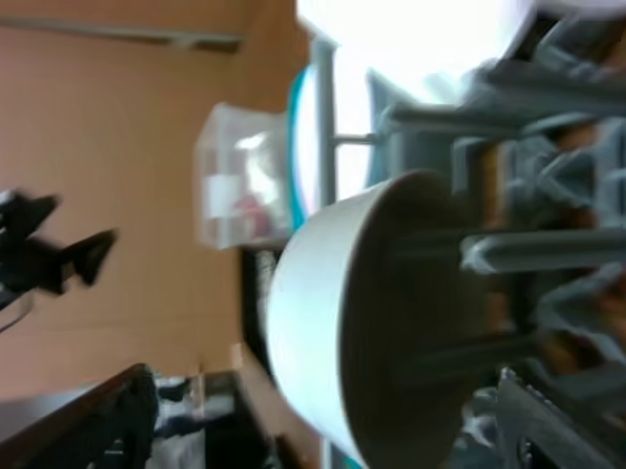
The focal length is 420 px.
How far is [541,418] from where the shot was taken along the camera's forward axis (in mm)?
74

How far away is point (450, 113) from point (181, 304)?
3.298 feet

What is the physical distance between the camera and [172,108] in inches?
42.10

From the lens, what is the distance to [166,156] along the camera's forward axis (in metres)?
1.07

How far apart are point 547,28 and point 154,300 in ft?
3.40

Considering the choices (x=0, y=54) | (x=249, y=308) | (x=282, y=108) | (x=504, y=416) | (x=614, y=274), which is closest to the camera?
(x=504, y=416)

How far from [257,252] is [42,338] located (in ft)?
1.89

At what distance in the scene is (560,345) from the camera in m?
0.20

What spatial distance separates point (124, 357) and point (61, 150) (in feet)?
1.68

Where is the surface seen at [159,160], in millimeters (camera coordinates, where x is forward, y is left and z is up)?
(1062, 381, 184)

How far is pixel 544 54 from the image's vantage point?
0.19m

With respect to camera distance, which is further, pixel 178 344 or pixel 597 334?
pixel 178 344

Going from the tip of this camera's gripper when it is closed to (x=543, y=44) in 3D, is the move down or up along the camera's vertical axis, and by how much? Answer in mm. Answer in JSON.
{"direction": "up", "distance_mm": 123}

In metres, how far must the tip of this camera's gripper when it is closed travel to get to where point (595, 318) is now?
0.15

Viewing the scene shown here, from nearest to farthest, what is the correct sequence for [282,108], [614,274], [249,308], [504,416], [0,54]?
[504,416]
[614,274]
[282,108]
[249,308]
[0,54]

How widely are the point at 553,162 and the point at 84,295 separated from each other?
1056mm

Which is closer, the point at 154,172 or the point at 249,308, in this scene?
the point at 249,308

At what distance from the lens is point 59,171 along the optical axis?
0.99 meters

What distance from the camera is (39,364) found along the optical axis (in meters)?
0.98

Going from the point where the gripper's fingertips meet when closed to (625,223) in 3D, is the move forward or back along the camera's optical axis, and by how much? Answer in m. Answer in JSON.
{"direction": "forward", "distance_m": 0.070}

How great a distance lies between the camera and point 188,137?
1.08 meters

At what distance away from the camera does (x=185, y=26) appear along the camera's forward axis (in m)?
0.99

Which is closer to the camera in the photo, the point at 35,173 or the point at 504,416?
the point at 504,416

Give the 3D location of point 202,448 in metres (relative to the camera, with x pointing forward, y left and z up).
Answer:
(2.040, 0.528, -1.031)

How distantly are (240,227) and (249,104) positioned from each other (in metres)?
0.38

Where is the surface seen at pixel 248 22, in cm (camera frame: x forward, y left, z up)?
(85.6, 13.0, 42.9)

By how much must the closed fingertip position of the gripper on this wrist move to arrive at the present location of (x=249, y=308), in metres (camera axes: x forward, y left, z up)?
(0.745, 0.127, -0.111)
